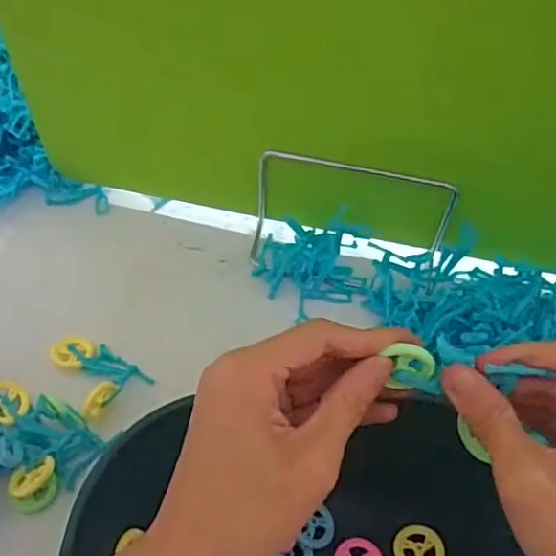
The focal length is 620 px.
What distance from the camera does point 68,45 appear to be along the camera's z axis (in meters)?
0.511

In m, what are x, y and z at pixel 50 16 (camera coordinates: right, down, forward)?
(-0.178, -0.204, 0.488)

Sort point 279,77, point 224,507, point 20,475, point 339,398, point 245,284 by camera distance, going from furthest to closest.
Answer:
point 279,77, point 245,284, point 20,475, point 339,398, point 224,507

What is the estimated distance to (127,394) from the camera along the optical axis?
1.403ft

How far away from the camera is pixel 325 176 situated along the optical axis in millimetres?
579

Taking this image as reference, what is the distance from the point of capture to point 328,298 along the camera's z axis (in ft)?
1.610

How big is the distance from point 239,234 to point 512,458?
0.328 meters

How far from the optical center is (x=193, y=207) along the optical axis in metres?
0.546

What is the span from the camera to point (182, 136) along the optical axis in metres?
0.628

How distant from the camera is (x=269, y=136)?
666mm

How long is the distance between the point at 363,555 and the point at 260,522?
0.545 feet

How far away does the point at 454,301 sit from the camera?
456mm

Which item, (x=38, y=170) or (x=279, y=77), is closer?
(x=38, y=170)

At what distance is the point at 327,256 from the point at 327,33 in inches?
11.30

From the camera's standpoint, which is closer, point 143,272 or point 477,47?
point 143,272

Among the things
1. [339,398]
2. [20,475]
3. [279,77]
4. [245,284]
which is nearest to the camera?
[339,398]

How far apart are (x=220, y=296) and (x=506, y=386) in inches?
10.53

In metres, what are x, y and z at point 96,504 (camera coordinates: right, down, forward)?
(-0.090, 0.112, 0.303)

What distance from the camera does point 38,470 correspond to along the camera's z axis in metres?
0.380

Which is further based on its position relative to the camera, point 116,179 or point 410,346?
point 116,179

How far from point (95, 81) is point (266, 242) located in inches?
8.18

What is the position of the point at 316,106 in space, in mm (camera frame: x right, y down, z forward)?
(41, -184, 670)

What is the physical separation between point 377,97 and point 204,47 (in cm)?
19.0
